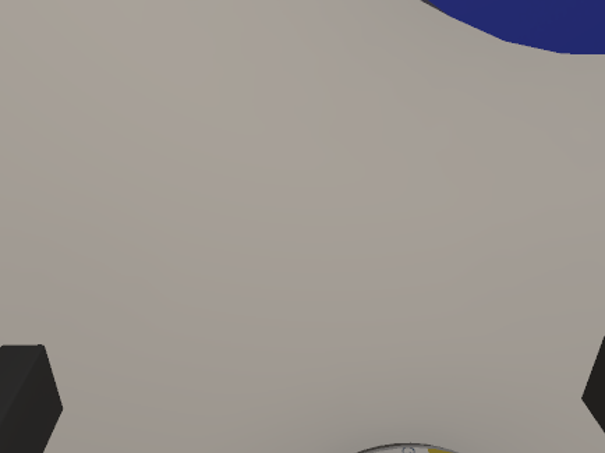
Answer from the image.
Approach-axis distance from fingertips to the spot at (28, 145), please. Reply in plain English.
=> That'd be 33 mm.
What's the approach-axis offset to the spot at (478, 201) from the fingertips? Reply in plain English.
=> 35 mm.
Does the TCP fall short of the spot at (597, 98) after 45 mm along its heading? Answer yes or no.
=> no
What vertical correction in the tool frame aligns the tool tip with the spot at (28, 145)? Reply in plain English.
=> Offset is 34 mm up.
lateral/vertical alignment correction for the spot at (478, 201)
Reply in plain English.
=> I'd say 38 mm to the right and 19 mm up.
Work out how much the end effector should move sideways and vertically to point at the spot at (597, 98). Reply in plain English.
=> Go 58 mm to the right and 43 mm up.
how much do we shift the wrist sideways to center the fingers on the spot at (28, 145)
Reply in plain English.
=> My estimate is 61 mm to the left.
